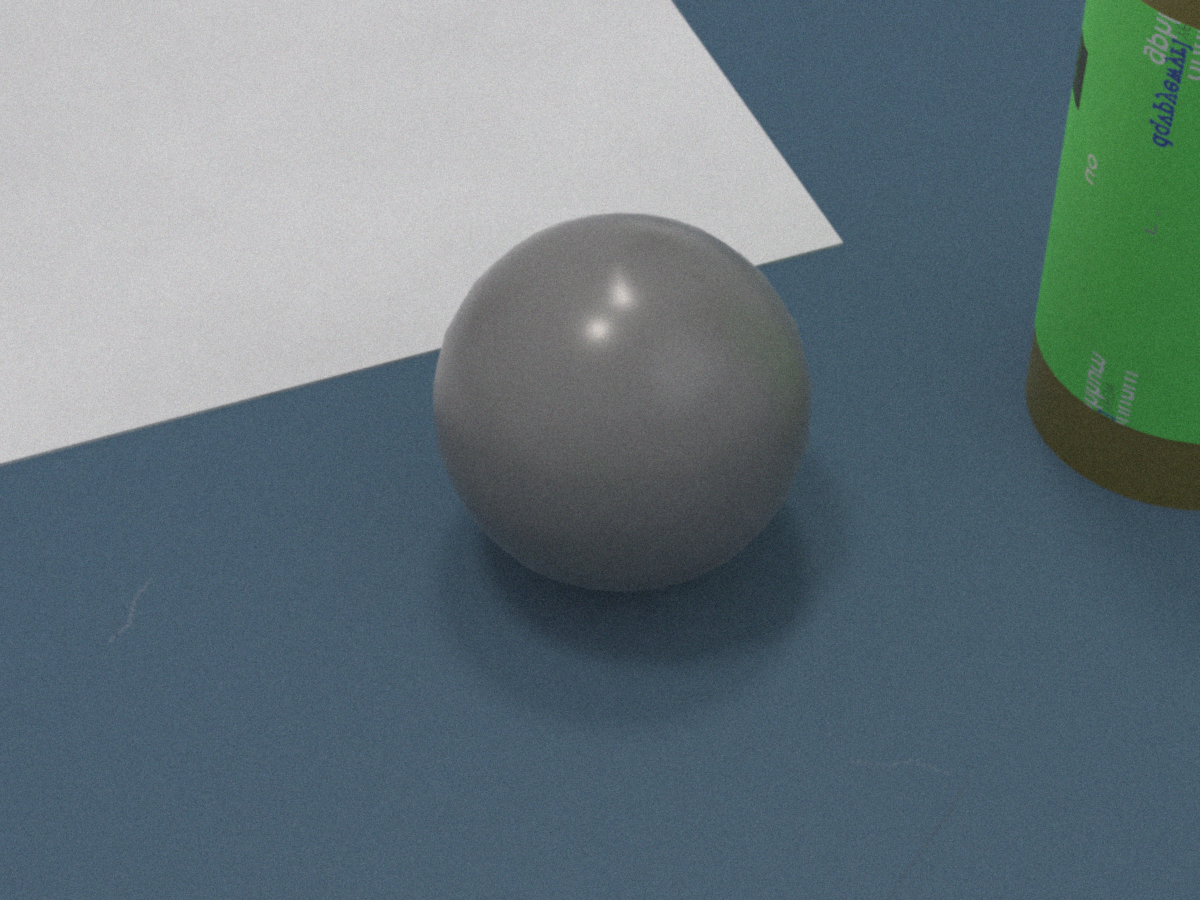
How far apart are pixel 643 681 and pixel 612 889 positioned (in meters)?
0.036

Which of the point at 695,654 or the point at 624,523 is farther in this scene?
the point at 695,654

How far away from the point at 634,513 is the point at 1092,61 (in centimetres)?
9.1

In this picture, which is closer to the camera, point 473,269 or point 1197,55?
point 1197,55

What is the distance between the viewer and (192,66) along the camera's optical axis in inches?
16.07

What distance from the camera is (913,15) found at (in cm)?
41.2

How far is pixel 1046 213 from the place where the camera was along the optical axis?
0.364 metres

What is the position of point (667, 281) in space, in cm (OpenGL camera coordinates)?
(0.9, 2.3, -26.8)

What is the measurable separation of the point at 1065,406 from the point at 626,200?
3.94 inches

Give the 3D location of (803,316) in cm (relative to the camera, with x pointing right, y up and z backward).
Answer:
(3.6, 2.4, -34.6)

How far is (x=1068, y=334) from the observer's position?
0.994 ft

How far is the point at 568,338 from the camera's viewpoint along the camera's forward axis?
26.5 centimetres

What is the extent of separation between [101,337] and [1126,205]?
0.180 metres

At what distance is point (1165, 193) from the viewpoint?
10.68 inches

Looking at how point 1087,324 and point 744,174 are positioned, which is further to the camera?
point 744,174

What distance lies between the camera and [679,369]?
0.264 m

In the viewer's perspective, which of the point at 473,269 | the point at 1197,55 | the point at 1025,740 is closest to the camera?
the point at 1197,55

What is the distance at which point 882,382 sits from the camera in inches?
13.12

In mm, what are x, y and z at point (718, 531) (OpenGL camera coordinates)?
(17, -12, -274)

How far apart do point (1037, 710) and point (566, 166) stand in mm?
151

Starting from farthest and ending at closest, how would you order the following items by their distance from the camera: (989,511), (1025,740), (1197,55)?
(989,511) > (1025,740) > (1197,55)

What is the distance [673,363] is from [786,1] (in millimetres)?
179

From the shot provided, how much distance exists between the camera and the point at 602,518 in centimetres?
26.8
